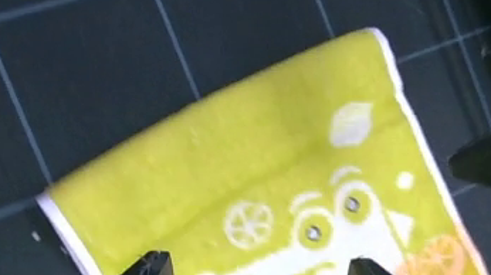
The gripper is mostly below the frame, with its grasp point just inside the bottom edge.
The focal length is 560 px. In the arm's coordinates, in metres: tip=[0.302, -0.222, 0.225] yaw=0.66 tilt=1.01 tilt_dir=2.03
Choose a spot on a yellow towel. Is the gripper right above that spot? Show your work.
Yellow towel: pixel (297, 172)
Where the gripper would land: (160, 259)
Offset right in the image ≈ 0.088 m
Offset up in the image ≈ 0.057 m
Image right, in the arm's axes = (cos(yaw), sin(yaw)) = (cos(0.66), sin(0.66)) = (0.790, 0.613)
Image up, in the arm's axes = (-sin(yaw), cos(yaw)) = (-0.613, 0.790)
Move = offset right × image right + offset up × image up = 0.088 × (0.790, 0.613) + 0.057 × (-0.613, 0.790) = (0.035, 0.099) m
Target = tip + move = (0.302, -0.222) + (0.035, 0.099) = (0.337, -0.123) m
Distance to move = √(0.035² + 0.099²) = 0.105 m
Lined up (within 0.02 m)? 0.105 ≥ 0.02, so no
